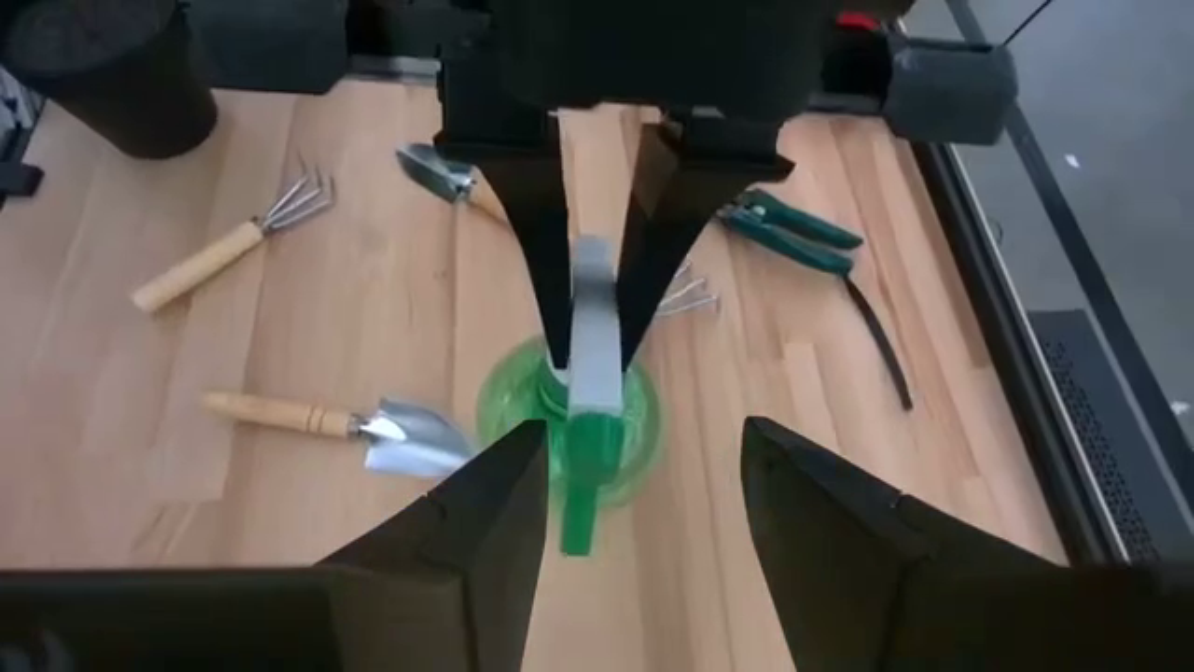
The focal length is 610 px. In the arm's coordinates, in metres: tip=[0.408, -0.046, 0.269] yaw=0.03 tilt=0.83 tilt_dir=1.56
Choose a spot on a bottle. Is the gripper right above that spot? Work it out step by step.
Bottle: at (573, 420)
Going straight down, the gripper lands at: (586, 585)
Offset right in the picture ≈ -0.013 m
Offset up in the picture ≈ 0.017 m
Picture right, in the arm's axes = (cos(yaw), sin(yaw)) = (cos(0.03), sin(0.03)) = (1.000, 0.030)
Picture up, in the arm's axes = (-sin(yaw), cos(yaw)) = (-0.030, 1.000)
Move = offset right * picture right + offset up * picture up = -0.013 * (1.000, 0.030) + 0.017 * (-0.030, 1.000) = (-0.014, 0.017) m
New position = tip + move = (0.408, -0.046) + (-0.014, 0.017) = (0.394, -0.029) m
Distance to move = sqrt((-0.014)^2 + 0.017^2) = 0.022 m
Lined up (within 0.02 m)? 0.022 >= 0.02, so no
